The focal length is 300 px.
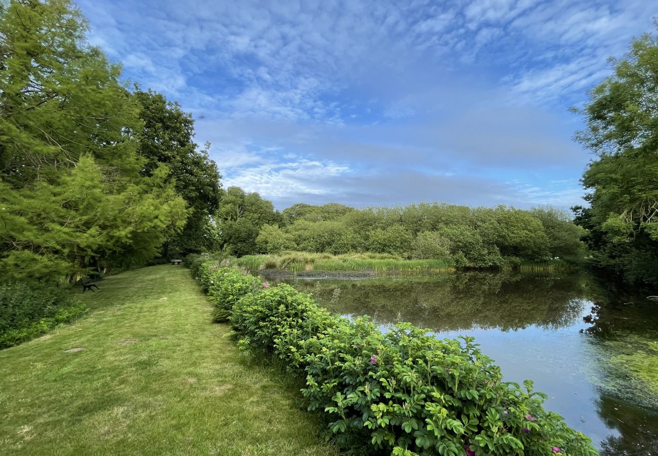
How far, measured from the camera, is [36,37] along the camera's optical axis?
7395 mm

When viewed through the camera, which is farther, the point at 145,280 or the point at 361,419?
the point at 145,280

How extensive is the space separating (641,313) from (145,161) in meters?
18.1

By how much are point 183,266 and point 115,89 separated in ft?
51.2

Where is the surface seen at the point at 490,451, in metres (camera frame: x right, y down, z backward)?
(0.98, 1.36, -1.81)

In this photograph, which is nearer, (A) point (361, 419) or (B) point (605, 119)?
(A) point (361, 419)

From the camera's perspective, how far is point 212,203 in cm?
2280

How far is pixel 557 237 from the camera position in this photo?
3297cm

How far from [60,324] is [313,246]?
26.8 m

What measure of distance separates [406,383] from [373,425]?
0.43 metres

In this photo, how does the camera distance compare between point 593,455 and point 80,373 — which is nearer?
point 593,455

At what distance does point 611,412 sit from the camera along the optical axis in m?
4.25

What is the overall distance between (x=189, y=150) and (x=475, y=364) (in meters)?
22.6

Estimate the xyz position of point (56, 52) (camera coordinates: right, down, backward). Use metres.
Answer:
(-7.42, -4.77, -8.11)

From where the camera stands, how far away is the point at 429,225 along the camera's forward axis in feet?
117

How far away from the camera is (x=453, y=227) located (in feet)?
102

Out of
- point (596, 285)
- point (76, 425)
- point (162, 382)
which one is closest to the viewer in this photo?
point (76, 425)

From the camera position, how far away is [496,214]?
113 feet

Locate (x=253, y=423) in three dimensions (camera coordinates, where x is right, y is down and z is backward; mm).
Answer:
(-795, 2055, -3123)

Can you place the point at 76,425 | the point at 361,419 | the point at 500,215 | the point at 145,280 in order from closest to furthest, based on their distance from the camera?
1. the point at 361,419
2. the point at 76,425
3. the point at 145,280
4. the point at 500,215

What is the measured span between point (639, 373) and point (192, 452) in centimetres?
742

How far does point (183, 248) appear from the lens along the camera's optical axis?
1115 inches

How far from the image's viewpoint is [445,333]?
308 inches
